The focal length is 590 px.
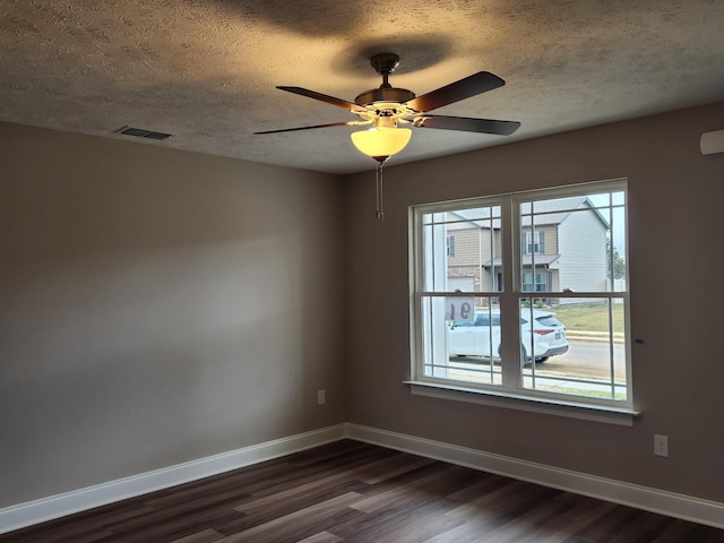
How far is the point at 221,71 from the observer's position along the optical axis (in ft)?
9.02

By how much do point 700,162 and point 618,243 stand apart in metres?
0.68

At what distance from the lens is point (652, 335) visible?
3.61m

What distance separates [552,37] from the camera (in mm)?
2434

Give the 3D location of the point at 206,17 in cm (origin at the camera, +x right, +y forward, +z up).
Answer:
(-57, 218, 94)

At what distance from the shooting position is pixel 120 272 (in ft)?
13.1

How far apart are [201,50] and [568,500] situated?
11.0 ft

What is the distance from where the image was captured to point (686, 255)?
3.47 meters

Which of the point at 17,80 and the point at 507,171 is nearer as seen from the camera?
the point at 17,80

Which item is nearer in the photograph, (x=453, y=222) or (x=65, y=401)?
(x=65, y=401)

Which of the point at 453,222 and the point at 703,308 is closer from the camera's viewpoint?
the point at 703,308

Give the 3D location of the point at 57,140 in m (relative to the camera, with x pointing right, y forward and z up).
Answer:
(-1.92, 3.73, 0.82)

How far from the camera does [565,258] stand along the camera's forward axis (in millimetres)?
4082

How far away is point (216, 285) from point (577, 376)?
2689 millimetres

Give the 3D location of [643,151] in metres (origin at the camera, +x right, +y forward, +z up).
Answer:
(1.73, 3.64, 0.74)

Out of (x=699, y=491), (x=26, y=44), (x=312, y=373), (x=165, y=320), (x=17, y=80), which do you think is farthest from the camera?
(x=312, y=373)

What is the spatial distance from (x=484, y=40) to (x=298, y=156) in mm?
2359

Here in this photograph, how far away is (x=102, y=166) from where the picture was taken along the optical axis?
12.9 ft

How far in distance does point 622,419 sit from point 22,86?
3856mm

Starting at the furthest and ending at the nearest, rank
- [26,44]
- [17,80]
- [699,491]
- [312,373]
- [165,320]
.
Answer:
[312,373] → [165,320] → [699,491] → [17,80] → [26,44]

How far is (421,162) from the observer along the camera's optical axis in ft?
15.8

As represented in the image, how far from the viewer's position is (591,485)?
382 cm

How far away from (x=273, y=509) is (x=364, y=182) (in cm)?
284
